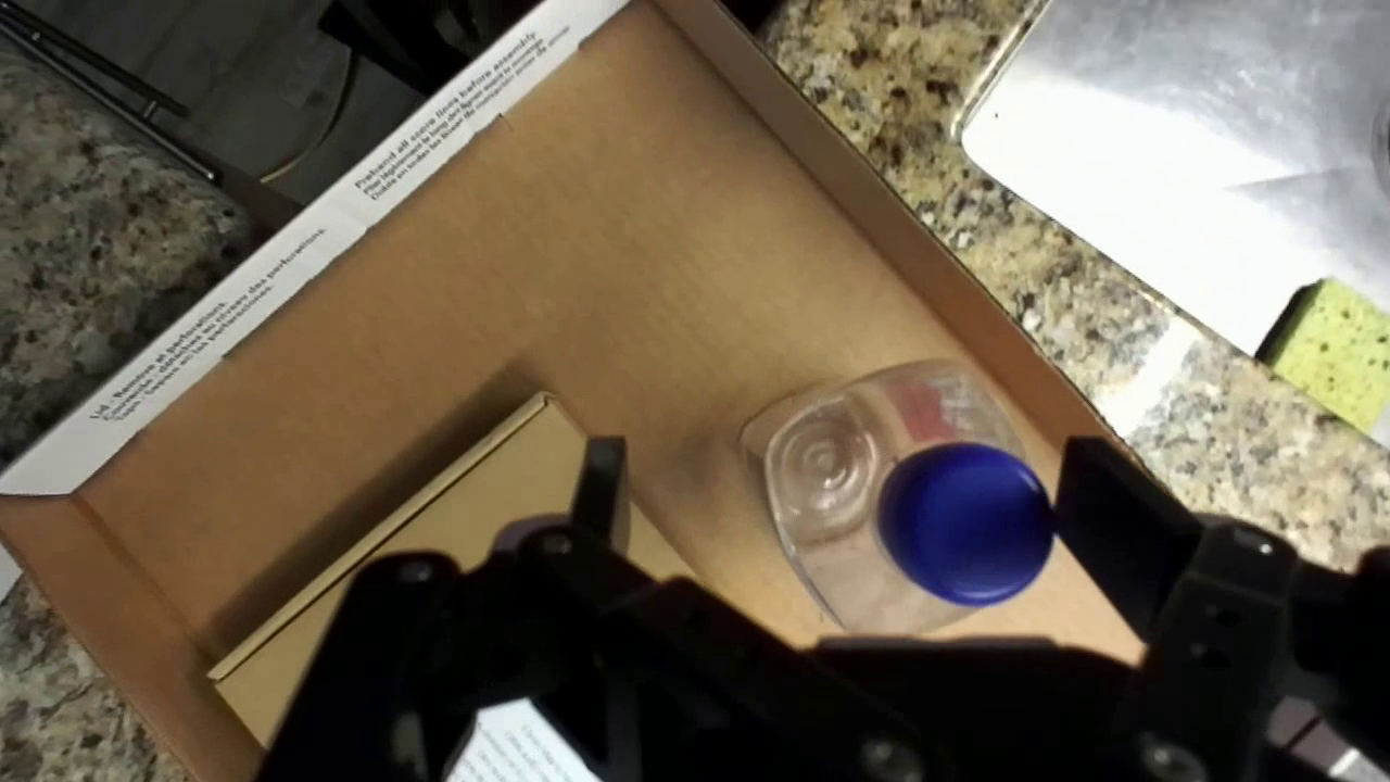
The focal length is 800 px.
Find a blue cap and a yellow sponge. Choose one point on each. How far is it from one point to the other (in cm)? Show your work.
Blue cap: at (968, 525), depth ≈ 14.7 cm
Yellow sponge: at (1325, 349), depth ≈ 47.2 cm
Gap in the image plane ≈ 32.5 cm
Depth gap = 47.2 − 14.7 = 32.5 cm
Straight-line distance = √(gap in the image plane² + depth gap²) = √(32.5² + 32.5²) = 46.0 cm
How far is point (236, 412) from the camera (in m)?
0.325
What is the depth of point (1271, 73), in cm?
49.9
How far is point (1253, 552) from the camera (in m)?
0.114
